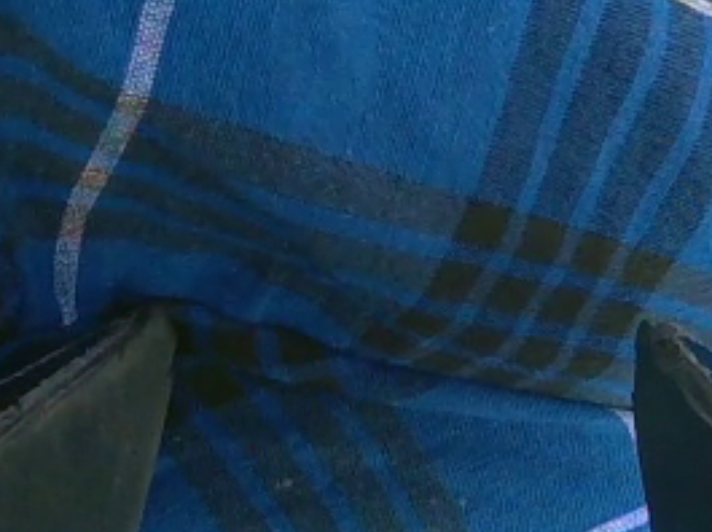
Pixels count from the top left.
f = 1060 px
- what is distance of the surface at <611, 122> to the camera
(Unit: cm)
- ~13.7 cm
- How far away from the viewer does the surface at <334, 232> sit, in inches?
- ~5.2 in
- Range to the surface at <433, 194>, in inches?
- ~5.2 in
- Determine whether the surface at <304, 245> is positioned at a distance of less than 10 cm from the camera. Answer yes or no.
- no
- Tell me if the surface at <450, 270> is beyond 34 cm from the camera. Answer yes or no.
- no
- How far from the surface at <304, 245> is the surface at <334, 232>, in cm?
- ~0.4 cm
